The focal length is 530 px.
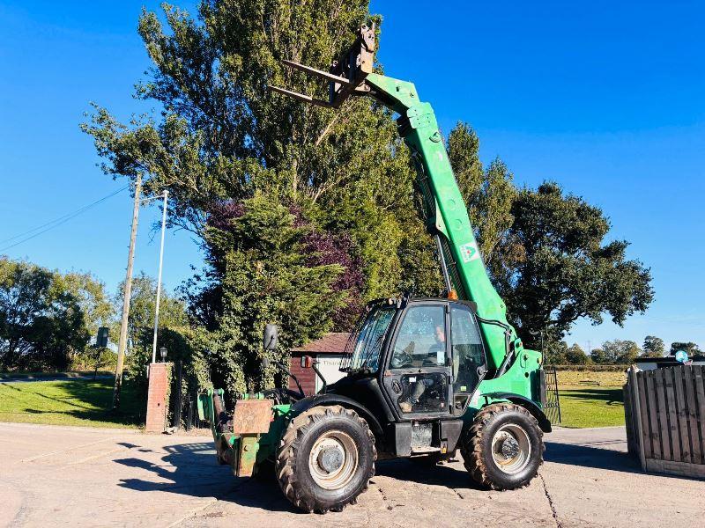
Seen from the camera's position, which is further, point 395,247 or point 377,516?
point 395,247

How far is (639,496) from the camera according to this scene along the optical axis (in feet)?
22.1

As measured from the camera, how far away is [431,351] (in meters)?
6.93

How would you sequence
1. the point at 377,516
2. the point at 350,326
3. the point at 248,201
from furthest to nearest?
the point at 350,326
the point at 248,201
the point at 377,516

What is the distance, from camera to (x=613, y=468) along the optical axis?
28.5 ft

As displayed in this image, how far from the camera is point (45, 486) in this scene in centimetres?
749

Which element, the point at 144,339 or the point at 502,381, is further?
the point at 144,339

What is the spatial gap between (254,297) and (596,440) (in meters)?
9.44

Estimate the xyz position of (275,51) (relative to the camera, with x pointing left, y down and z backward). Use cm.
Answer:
(313, -863, -2145)

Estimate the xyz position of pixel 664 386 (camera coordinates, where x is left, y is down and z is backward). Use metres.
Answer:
(-4.92, 1.93, -8.33)

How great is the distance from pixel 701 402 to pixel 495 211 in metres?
28.8

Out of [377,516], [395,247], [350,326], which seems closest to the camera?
[377,516]

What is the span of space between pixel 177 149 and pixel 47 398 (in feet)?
41.5

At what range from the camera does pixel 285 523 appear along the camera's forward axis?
5586 millimetres

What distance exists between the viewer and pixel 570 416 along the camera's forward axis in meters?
18.7

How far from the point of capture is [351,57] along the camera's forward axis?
7977mm

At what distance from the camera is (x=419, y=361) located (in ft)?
22.5

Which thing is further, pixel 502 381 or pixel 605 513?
pixel 502 381

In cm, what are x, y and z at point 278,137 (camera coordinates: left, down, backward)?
(304, -522, -2186)

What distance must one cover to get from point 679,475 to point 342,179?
54.6 feet

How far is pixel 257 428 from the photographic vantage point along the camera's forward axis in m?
6.18

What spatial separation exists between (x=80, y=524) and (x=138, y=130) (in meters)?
18.7

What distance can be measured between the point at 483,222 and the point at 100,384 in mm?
27241
